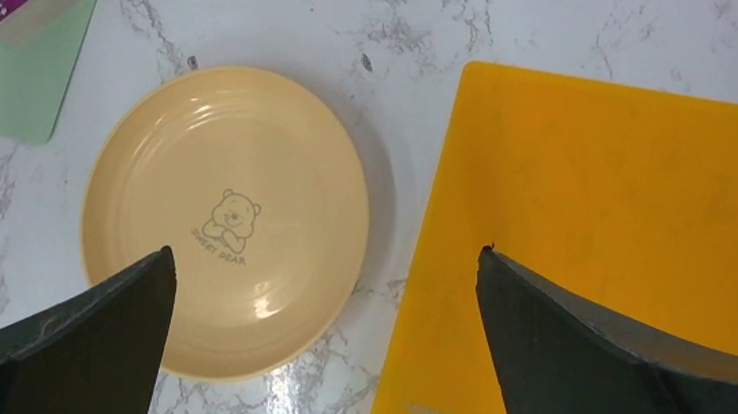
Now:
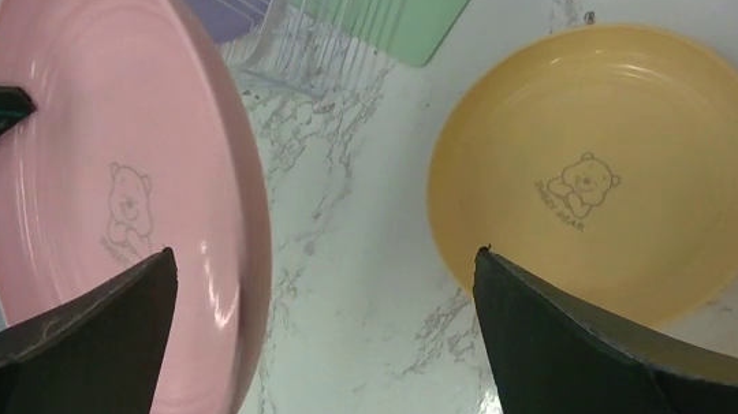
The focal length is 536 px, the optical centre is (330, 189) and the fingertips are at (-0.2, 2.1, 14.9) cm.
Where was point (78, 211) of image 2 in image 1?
out of view
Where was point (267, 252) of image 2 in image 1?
out of view
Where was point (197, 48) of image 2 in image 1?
out of view
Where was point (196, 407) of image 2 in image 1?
out of view
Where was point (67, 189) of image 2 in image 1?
out of view
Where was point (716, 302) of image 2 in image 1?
[361, 288]
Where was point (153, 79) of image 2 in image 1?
out of view
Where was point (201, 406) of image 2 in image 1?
out of view
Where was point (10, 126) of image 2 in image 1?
out of view
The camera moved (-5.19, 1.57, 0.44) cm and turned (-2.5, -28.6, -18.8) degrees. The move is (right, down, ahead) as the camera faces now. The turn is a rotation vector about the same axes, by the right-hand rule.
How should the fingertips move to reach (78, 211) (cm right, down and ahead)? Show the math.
Same point in image 1: out of view, so can't triangulate
Depth by eye ≈ 24.2 cm
Right of the camera = (x - centre x) × depth / focal length = (78 - 330) × 24.2 / 536 = -11.4 cm
Down from the camera = (y - centre y) × depth / focal length = (211 - 189) × 24.2 / 536 = 1.0 cm
Offset = (right, down, depth) - fingertips = (-11.4, 1.0, 24.2) - (-0.2, 2.1, 14.9) = (-11.2, -1.1, 9.3) cm
Between the fingers? no
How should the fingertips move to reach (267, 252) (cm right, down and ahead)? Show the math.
Same point in image 1: out of view, so can't triangulate
Depth by eye ≈ 15.3 cm
Right of the camera = (x - centre x) × depth / focal length = (267 - 330) × 15.3 / 536 = -1.8 cm
Down from the camera = (y - centre y) × depth / focal length = (252 - 189) × 15.3 / 536 = 1.8 cm
Offset = (right, down, depth) - fingertips = (-1.8, 1.8, 15.3) - (-0.2, 2.1, 14.9) = (-1.6, -0.3, 0.4) cm
Between the fingers? yes
